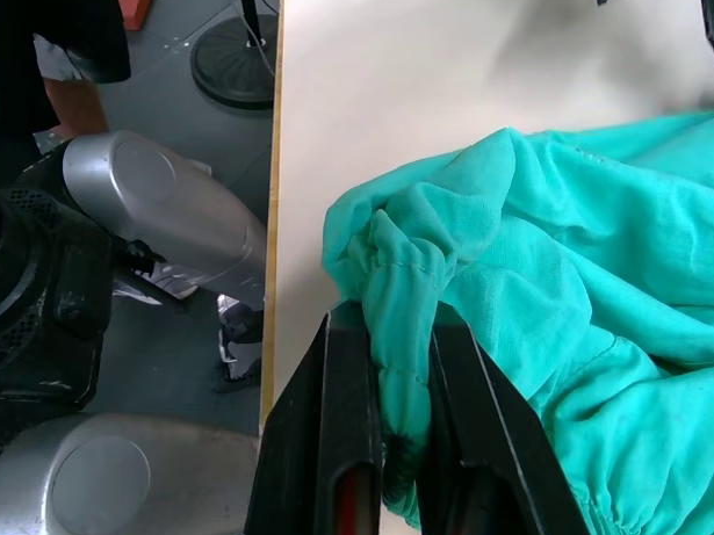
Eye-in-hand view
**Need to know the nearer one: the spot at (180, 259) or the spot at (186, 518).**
The closer one is the spot at (186, 518).

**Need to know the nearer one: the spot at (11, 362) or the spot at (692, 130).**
The closer one is the spot at (692, 130).

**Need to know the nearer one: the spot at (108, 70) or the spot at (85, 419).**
The closer one is the spot at (85, 419).

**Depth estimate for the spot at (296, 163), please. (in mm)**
244 mm.

